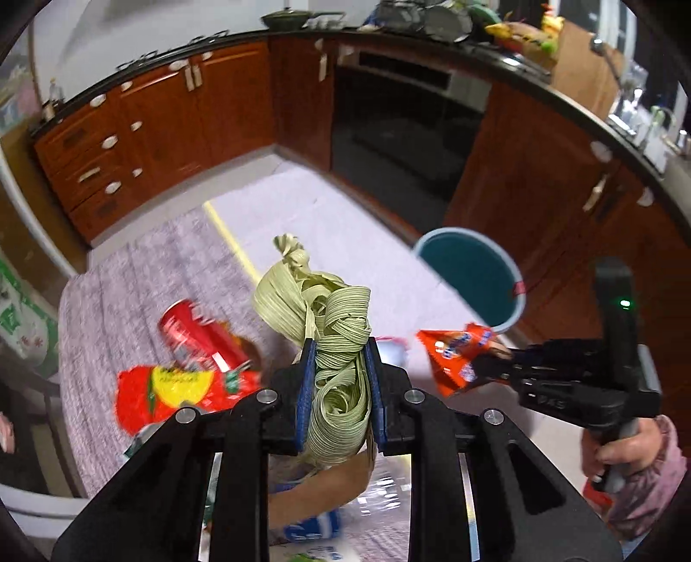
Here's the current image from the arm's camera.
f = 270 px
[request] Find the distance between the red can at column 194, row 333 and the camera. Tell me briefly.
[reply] Looks like 217 mm.
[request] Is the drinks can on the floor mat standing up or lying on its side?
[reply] The can is lying on its side.
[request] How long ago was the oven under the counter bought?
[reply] The photo can't show when the oven was bought.
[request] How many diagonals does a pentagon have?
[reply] A pentagon has five diagonals.
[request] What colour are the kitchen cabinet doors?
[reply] Reddish brown
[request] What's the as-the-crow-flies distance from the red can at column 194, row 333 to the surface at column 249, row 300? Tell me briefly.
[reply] Around 114 mm.
